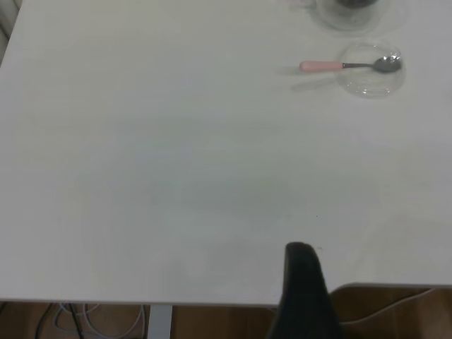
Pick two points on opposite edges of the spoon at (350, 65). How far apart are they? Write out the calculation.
Physical span ~ 13.1 cm
Opposite edges: (300, 69), (401, 63)
Apparent span = sqrt((401 - 300)**2 + (69 - 63)**2) = 101 px
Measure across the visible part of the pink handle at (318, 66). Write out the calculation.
Physical span ~ 5.5 cm
Opposite edges: (299, 66), (342, 66)
Apparent span = 342 - 299 = 43 px
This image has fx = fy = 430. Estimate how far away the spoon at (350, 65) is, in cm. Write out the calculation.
Distance from the camera = focal length * physical span / apparent span = 430 * 13.1 / 101 = 55.8 cm
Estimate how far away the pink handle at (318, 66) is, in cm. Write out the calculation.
Distance from the camera = focal length * physical span / apparent span = 430 * 5.5 / 43 = 55.0 cm
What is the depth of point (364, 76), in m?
0.562
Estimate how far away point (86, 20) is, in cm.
61.2
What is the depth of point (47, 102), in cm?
55.2
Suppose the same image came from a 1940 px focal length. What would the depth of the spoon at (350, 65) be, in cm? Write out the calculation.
Distance from the camera = focal length * physical span / apparent span = 1940 * 13.1 / 101 = 251.6 cm
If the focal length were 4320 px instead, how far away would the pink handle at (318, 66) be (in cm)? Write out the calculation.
Distance from the camera = focal length * physical span / apparent span = 4320 * 5.5 / 43 = 552.6 cm
